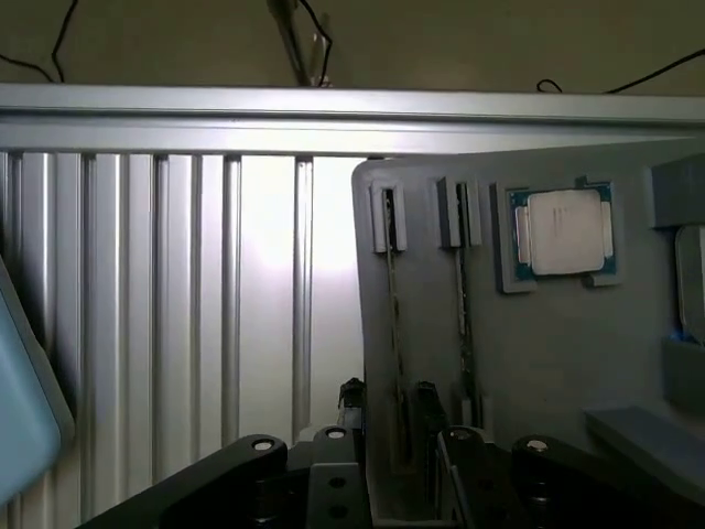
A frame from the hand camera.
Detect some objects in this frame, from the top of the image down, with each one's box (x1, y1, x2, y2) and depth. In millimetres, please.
- gray metallic device: [0, 85, 705, 529], 235 mm
- gray plastic tray: [352, 141, 705, 478], 229 mm
- light blue plastic case: [0, 259, 74, 506], 199 mm

